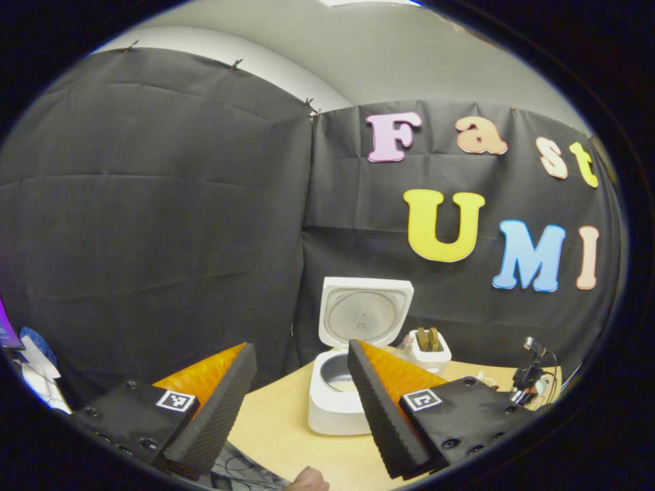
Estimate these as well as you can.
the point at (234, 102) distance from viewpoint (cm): 76.3
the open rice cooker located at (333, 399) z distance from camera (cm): 36.5
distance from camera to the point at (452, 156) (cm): 84.0
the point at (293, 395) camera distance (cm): 51.5
